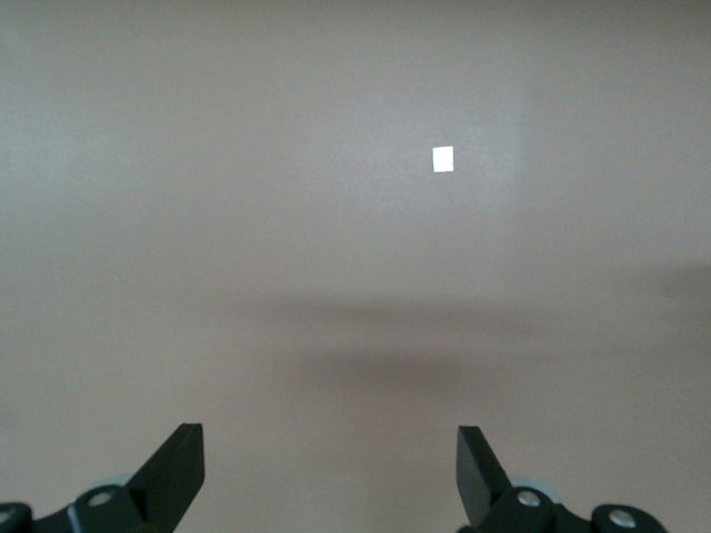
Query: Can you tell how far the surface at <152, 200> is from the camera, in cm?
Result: 58.0 centimeters
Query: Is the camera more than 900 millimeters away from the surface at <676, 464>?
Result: nope
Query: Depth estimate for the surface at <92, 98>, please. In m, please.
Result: 0.573 meters
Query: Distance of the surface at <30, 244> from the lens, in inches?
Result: 24.0 inches
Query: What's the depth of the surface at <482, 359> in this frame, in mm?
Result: 554 millimeters
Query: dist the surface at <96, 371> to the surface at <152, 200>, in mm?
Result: 267 millimeters
